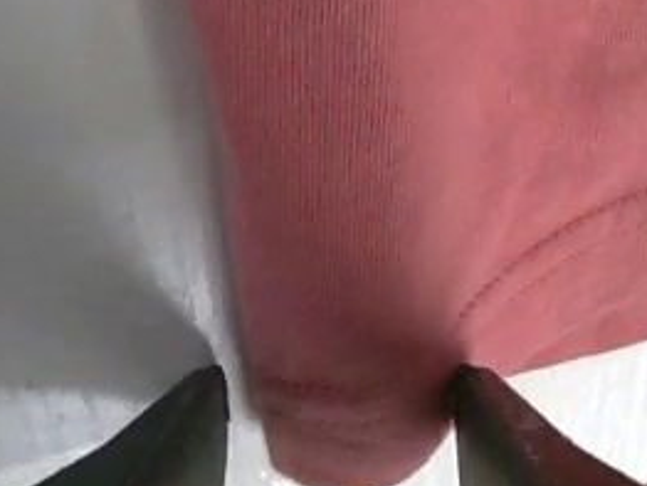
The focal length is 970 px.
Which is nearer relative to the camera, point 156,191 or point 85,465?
point 85,465

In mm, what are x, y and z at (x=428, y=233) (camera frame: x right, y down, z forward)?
(14, -1, 133)

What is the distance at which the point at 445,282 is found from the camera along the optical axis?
0.14m

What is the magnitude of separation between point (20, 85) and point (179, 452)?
45 millimetres

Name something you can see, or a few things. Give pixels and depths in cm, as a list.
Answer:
- rose-red t-shirt [588,40]: 13.5 cm

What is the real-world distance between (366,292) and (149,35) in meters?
0.05

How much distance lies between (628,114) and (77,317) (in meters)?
0.09

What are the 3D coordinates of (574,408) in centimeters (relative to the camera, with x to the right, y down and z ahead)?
(4.9, 3.3, 18.8)

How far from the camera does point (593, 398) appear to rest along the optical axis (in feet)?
0.62

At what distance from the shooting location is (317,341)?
0.14 m

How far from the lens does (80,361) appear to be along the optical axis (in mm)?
133

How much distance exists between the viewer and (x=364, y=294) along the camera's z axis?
13.5 cm

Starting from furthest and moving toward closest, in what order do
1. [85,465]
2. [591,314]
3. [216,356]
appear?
[591,314] → [216,356] → [85,465]

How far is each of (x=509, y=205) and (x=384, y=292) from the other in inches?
0.95

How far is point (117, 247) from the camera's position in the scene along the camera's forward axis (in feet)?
0.41

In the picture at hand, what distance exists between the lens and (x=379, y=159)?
0.404ft

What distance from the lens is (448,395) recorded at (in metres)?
0.15

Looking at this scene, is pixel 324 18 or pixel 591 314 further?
pixel 591 314
